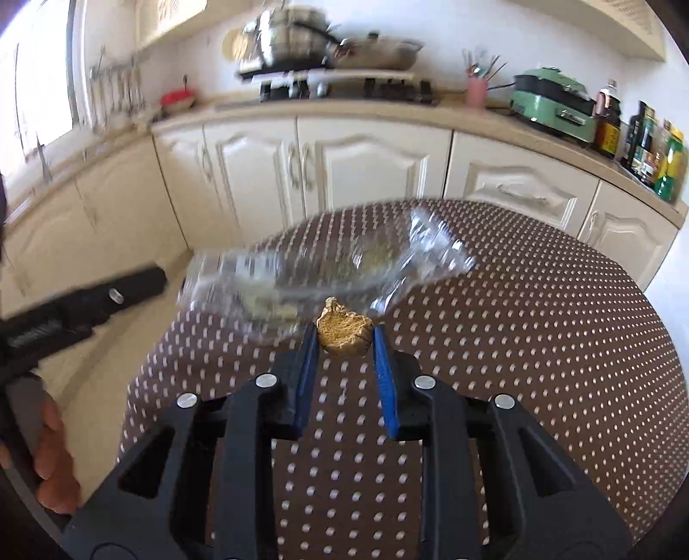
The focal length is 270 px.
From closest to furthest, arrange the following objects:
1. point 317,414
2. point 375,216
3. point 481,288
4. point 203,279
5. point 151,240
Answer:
1. point 317,414
2. point 203,279
3. point 481,288
4. point 375,216
5. point 151,240

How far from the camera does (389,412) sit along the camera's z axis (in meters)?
0.07

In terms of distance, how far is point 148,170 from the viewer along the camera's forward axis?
899mm

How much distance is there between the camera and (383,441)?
0.386 ft

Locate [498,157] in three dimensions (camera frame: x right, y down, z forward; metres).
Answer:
(0.340, -0.242, 0.488)

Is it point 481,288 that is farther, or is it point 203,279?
point 481,288

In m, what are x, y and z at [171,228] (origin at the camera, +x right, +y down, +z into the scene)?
(-0.887, -0.186, 1.130)

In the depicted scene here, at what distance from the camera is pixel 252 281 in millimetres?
194

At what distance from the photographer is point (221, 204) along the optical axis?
951 mm

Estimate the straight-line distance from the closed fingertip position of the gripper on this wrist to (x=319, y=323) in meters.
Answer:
0.02

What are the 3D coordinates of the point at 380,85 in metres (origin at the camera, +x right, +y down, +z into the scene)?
(0.115, -0.596, 0.729)

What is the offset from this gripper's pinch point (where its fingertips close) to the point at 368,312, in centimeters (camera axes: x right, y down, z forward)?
(1.4, -0.4, 5.3)

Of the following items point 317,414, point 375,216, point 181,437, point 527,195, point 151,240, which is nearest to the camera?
point 181,437

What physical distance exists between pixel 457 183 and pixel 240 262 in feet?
1.79

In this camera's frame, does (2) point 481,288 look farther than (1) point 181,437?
Yes

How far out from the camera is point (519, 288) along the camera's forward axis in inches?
7.87

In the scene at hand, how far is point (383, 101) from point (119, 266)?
3.996 feet

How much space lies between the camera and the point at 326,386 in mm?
143

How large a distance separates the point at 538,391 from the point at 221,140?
0.97 meters

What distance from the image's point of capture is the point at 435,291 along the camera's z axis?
201 mm

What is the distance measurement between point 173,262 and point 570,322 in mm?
1511

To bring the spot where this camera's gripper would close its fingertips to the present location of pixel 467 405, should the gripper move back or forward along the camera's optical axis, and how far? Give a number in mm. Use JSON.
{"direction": "back", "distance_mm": 63}

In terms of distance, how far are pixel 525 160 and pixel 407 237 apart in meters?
0.47

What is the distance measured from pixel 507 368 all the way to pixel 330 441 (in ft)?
0.40

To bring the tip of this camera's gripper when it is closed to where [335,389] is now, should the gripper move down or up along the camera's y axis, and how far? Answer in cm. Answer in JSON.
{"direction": "down", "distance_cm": 3.5}

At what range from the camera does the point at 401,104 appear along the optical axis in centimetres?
51.3

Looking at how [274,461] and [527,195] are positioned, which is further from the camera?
[527,195]
